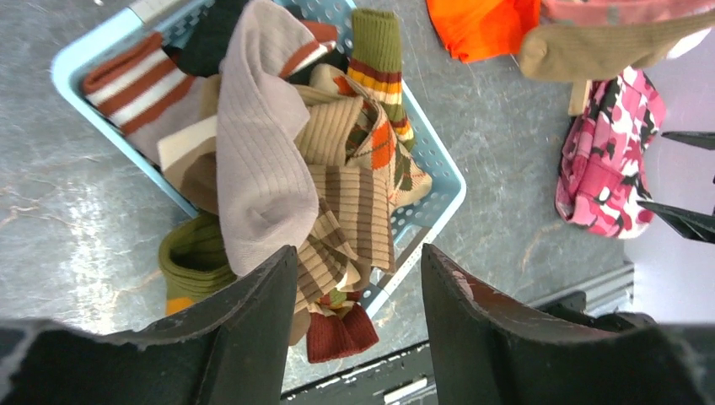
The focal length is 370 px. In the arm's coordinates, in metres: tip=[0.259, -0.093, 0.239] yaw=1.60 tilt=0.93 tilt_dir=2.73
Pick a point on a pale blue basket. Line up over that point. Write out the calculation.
Pale blue basket: pixel (169, 17)
Spot straight below the gripper: (295, 228)
Gap right in the picture ≈ -0.057 m
Gap up in the picture ≈ 0.143 m
Picture right, in the arm's axes = (cos(yaw), sin(yaw)) = (cos(1.60), sin(1.60)) = (-0.029, 1.000)
Picture up, in the arm's axes = (-sin(yaw), cos(yaw)) = (-1.000, -0.029)
Move = gap right × picture right + gap up × picture up = -0.057 × (-0.029, 1.000) + 0.143 × (-1.000, -0.029) = (-0.141, -0.061) m
Target = tip + move = (0.259, -0.093) + (-0.141, -0.061) = (0.118, -0.154) m
Distance to move = √((-0.141)² + (-0.061)²) = 0.154 m
Already lined up (within 0.02 m)? 0.154 ≥ 0.02, so no
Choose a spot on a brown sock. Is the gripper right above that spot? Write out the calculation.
Brown sock: pixel (569, 54)
Spot straight below the gripper: (295, 228)
Gap right in the picture ≈ 0.367 m
Gap up in the picture ≈ 0.175 m
Picture right, in the arm's axes = (cos(yaw), sin(yaw)) = (cos(1.60), sin(1.60)) = (-0.029, 1.000)
Picture up, in the arm's axes = (-sin(yaw), cos(yaw)) = (-1.000, -0.029)
Move = gap right × picture right + gap up × picture up = 0.367 × (-0.029, 1.000) + 0.175 × (-1.000, -0.029) = (-0.186, 0.362) m
Target = tip + move = (0.259, -0.093) + (-0.186, 0.362) = (0.073, 0.269) m
Distance to move = √((-0.186)² + 0.362²) = 0.407 m
Lined up (within 0.02 m)? 0.407 ≥ 0.02, so no
